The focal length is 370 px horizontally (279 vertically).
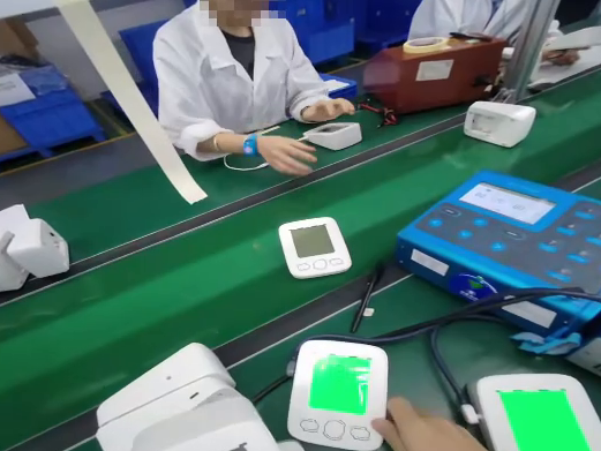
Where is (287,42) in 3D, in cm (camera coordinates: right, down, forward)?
(-3.5, -60.6, 98.8)

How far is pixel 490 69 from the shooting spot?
954 millimetres

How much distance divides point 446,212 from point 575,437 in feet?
1.071

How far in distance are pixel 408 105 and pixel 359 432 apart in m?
0.993

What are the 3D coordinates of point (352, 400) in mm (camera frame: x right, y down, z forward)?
(53, 236, 358)

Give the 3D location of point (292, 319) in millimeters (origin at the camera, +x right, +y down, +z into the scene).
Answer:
(-11, 170, 485)

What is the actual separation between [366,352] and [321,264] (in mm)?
197

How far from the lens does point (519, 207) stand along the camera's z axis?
1.555 ft

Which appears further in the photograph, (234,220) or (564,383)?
(234,220)

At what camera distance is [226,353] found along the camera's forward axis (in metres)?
0.452

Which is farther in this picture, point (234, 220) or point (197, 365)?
point (234, 220)

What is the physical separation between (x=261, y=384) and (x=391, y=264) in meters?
0.281

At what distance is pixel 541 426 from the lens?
12.86 inches

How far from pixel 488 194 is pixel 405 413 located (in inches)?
14.36

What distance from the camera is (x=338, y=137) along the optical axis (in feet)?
2.872

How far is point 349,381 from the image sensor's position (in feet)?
1.210

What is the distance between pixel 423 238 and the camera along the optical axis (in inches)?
18.77

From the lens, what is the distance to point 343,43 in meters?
3.636

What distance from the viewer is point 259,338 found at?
1.528 feet

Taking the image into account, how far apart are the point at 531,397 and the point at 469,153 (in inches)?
27.61
